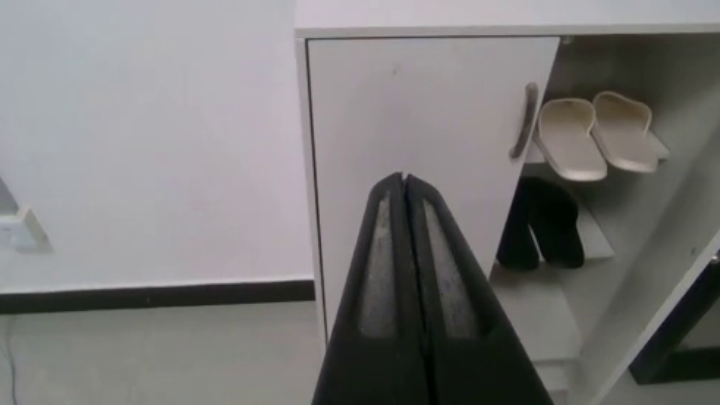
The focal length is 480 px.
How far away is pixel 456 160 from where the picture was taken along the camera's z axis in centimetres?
61.9

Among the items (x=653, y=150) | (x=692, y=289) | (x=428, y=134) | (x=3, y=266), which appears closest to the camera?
(x=428, y=134)

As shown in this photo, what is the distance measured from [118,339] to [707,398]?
1.46 meters

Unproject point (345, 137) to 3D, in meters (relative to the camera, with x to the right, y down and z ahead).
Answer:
(-0.018, -0.078, 0.574)

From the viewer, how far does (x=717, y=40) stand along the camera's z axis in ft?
2.10

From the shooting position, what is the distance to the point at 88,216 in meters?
1.05

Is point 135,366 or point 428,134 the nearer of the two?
point 428,134

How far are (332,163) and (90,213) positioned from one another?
2.365ft

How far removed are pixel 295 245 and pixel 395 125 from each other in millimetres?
656

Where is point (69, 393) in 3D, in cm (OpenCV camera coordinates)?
(-67.9, 44.8, 110.7)

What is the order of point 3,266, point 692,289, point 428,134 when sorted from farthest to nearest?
1. point 3,266
2. point 692,289
3. point 428,134

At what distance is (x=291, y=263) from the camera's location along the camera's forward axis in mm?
1206

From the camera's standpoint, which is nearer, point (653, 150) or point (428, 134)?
point (428, 134)

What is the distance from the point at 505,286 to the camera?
1.13m

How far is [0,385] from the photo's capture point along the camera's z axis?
1121 mm

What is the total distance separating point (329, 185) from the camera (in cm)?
62.0

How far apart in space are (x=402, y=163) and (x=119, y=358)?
95.5 cm

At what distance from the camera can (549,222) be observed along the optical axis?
952 millimetres

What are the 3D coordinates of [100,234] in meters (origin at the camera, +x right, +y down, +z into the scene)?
(-0.593, 0.072, 1.091)

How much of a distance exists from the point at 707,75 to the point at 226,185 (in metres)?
0.86

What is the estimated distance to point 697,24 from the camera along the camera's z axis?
51.8cm

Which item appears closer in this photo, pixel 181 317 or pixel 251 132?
pixel 251 132

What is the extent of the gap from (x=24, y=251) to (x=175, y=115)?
55.6cm
